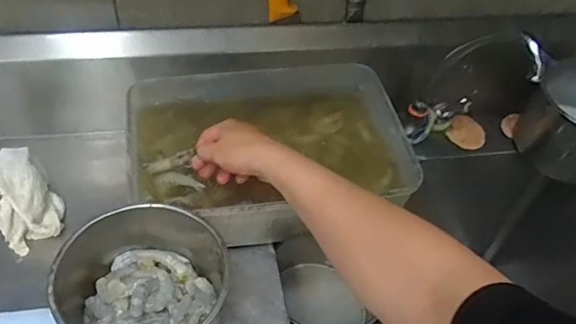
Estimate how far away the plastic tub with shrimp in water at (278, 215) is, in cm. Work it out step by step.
Edges: (126, 175), (415, 152)
Physical size ≈ 39.7 cm
Size in the image = √((415 - 126)² + (175 - 152)²) = 290 px
Focal length ≈ 490 px
Distance from the camera = focal length · physical size / size in the image = 490 · 39.7 / 290 = 67.1 cm
